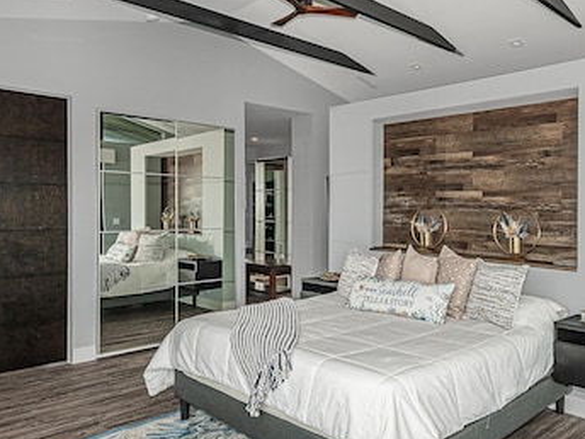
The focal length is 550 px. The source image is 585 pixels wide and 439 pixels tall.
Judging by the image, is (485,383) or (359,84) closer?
(485,383)

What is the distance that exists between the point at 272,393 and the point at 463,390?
1029 mm

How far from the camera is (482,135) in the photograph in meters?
4.69

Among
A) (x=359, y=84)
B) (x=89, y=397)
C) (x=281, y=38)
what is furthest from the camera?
(x=359, y=84)

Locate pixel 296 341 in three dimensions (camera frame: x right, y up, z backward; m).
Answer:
(0.04, -0.70, -3.25)

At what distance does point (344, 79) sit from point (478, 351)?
4513mm

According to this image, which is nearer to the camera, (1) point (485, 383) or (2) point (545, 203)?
(1) point (485, 383)

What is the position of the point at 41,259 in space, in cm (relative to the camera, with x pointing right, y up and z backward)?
(-224, -35, -525)

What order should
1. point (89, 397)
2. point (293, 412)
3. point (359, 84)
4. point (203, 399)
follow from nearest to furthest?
point (293, 412)
point (203, 399)
point (89, 397)
point (359, 84)

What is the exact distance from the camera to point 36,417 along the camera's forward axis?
4.11 m

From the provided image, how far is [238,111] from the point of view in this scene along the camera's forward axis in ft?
21.1

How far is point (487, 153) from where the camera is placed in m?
4.66

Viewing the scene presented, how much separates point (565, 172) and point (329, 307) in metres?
2.14

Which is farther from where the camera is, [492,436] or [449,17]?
[449,17]

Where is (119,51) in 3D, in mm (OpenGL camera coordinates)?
(-1670, 1655, -5522)

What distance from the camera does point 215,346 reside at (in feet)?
11.6

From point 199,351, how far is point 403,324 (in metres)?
1.36

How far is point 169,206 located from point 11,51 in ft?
6.59

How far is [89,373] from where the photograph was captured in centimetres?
512

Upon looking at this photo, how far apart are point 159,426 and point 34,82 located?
3.21m

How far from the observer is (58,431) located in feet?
12.6

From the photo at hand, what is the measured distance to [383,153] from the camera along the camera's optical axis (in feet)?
18.3

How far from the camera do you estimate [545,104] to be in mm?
4213
